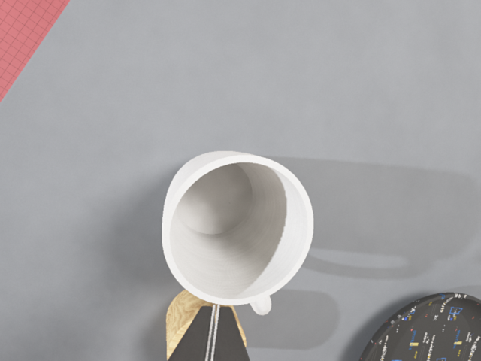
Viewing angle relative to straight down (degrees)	17°
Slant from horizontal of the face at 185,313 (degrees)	90°
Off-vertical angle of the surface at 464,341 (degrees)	90°
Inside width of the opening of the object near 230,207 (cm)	7 cm
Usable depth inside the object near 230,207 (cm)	8 cm
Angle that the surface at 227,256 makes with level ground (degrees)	86°
